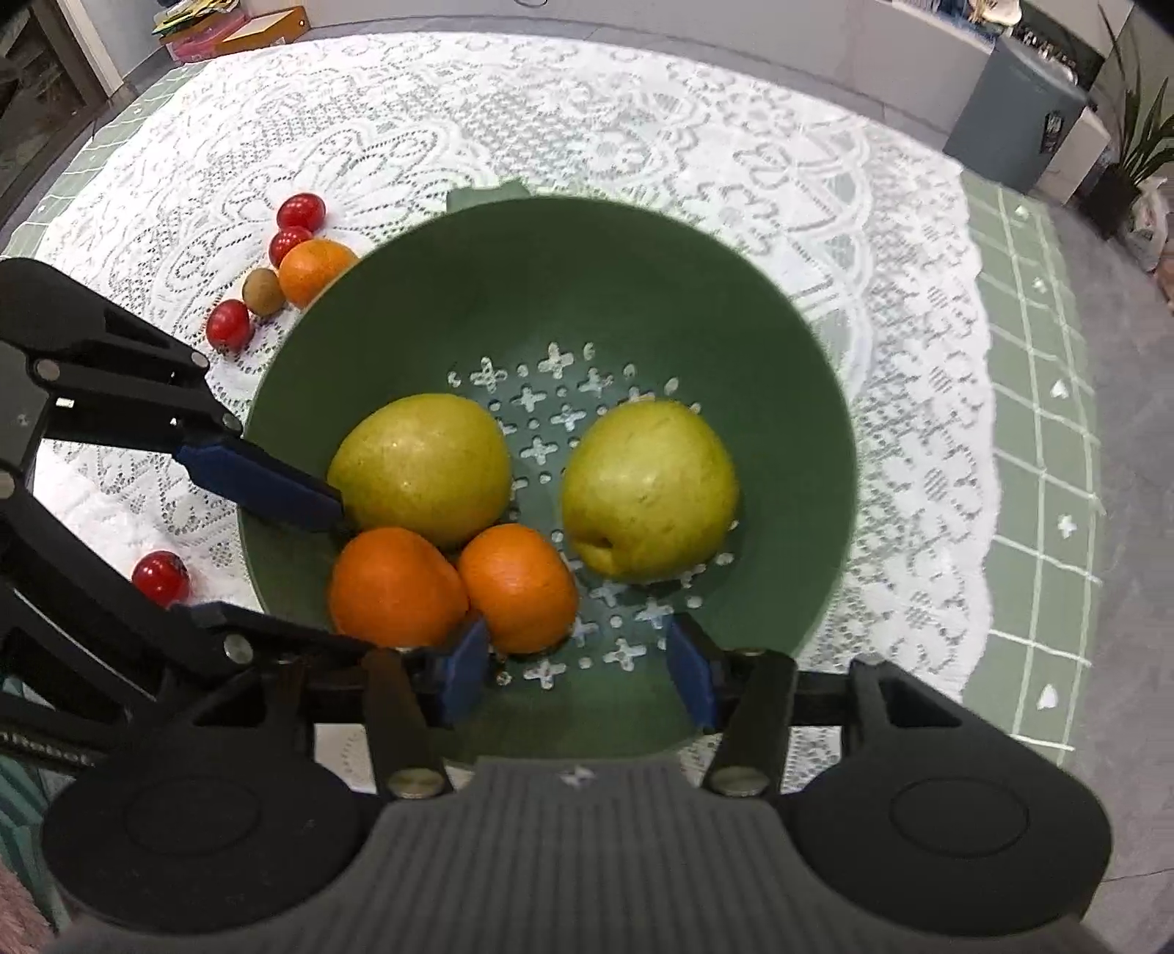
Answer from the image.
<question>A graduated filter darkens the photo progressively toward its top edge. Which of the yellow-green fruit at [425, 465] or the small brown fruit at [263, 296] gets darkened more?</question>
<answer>the small brown fruit</answer>
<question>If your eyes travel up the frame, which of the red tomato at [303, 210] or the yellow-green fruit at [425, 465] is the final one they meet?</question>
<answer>the red tomato</answer>
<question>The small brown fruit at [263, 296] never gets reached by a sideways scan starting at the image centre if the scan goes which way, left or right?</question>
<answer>right</answer>
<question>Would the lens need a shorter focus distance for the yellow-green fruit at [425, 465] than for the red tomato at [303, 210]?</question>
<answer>yes</answer>
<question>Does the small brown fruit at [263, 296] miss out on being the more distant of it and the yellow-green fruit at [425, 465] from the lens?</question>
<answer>no</answer>
